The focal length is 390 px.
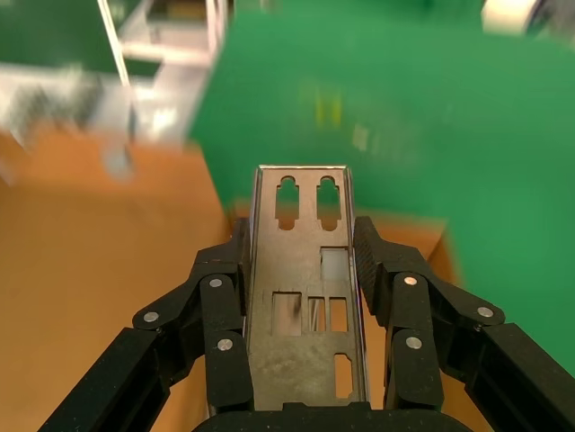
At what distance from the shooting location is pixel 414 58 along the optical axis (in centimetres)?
58.0

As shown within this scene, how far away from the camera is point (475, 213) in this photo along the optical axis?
15.68 inches

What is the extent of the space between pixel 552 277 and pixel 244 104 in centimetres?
37.6

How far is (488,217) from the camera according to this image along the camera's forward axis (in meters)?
0.396

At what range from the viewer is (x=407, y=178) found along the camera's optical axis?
42.4cm

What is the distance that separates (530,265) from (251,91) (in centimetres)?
37.1

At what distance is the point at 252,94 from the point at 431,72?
0.258m

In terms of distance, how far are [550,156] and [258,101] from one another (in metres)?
0.352

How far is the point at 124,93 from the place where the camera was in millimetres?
651

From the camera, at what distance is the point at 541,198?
41.6 centimetres

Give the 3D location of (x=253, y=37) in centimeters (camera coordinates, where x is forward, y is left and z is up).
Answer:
(59.3, 5.2, 27.1)

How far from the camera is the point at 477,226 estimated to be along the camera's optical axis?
0.388 m

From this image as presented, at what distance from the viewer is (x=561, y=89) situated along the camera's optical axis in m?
0.547

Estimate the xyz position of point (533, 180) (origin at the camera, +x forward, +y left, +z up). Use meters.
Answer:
(0.432, -0.268, 0.039)

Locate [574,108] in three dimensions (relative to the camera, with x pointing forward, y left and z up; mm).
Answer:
(521, -376, 141)

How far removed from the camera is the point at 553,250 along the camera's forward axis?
374 mm

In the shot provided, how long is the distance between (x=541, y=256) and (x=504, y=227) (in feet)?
0.135
